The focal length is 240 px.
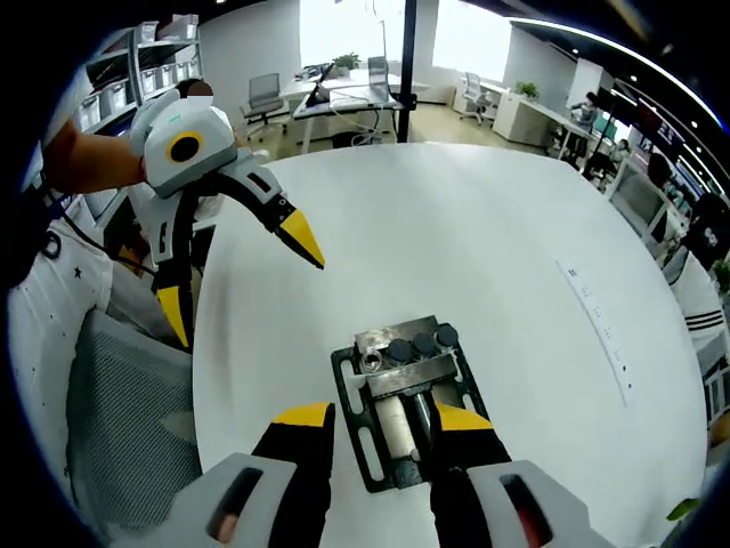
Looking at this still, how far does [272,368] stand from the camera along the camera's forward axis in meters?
0.24

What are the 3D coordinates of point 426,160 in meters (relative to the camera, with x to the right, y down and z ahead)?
(0.120, -0.305, 0.508)

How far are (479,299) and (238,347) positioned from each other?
1.005 feet

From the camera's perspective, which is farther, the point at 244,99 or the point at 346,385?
the point at 244,99

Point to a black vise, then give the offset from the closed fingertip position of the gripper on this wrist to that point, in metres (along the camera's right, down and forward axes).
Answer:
(356, 410), offset (-0.023, 0.058, 0.092)

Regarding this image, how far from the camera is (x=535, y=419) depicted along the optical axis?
204mm

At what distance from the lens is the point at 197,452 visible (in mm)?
181

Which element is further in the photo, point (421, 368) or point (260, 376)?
point (260, 376)

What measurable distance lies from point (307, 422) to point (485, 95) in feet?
14.24

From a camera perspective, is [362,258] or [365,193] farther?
[365,193]

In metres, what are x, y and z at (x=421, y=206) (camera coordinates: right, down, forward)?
(0.080, -0.144, 0.399)

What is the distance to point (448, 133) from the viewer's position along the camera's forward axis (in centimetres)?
250.6

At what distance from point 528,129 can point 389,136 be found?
7.105ft

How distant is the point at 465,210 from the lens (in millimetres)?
399

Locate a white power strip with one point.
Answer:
(600, 331)

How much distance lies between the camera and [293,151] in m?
2.11

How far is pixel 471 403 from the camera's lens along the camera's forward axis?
0.22 meters

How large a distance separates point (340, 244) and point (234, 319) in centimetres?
17.9

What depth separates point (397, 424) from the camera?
189 mm
